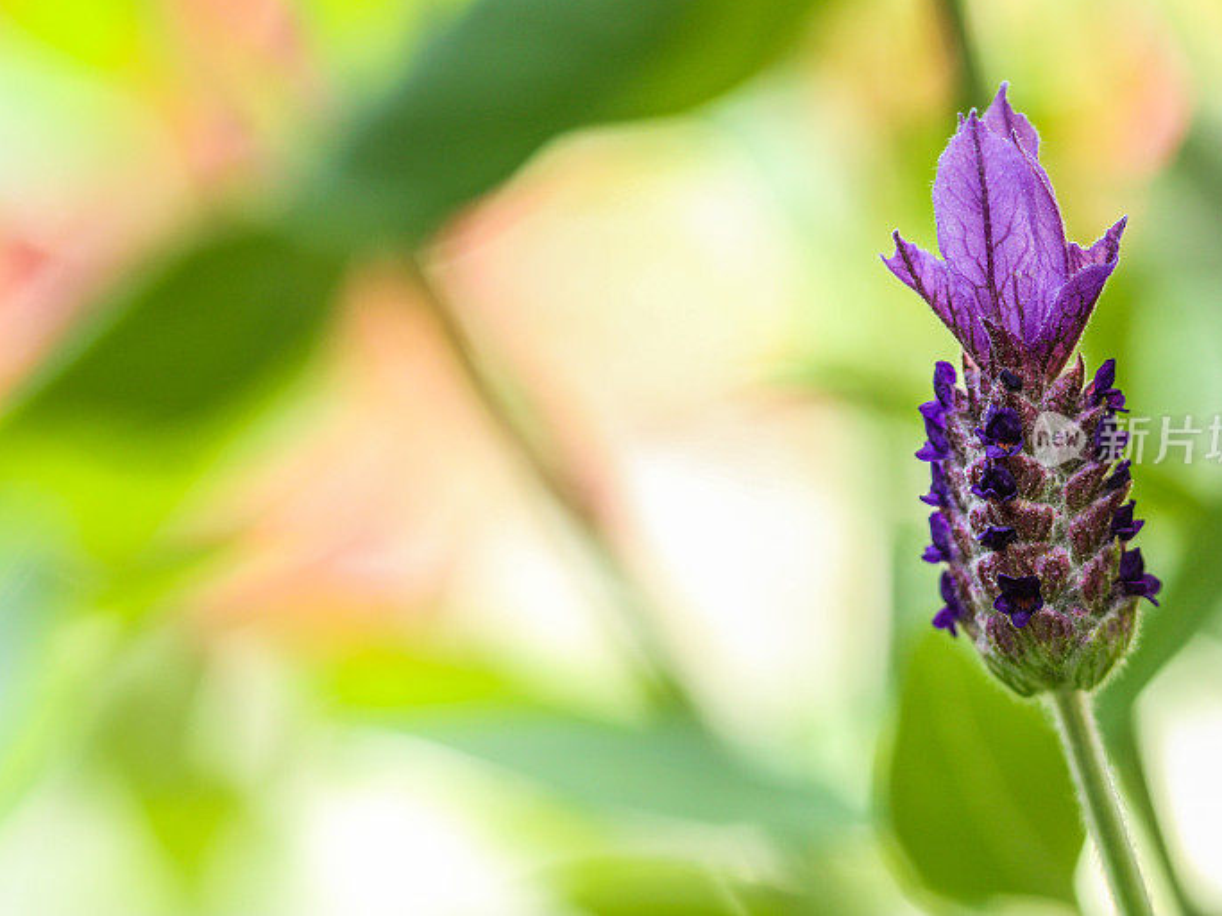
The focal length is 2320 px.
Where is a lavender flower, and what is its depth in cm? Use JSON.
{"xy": [981, 428], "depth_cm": 15.9}
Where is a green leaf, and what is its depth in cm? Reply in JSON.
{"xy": [643, 771], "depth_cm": 23.1}
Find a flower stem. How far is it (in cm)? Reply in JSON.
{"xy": [1099, 800], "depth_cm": 15.4}
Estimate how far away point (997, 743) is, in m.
0.202
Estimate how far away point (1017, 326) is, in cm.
15.9
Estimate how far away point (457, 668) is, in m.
0.290
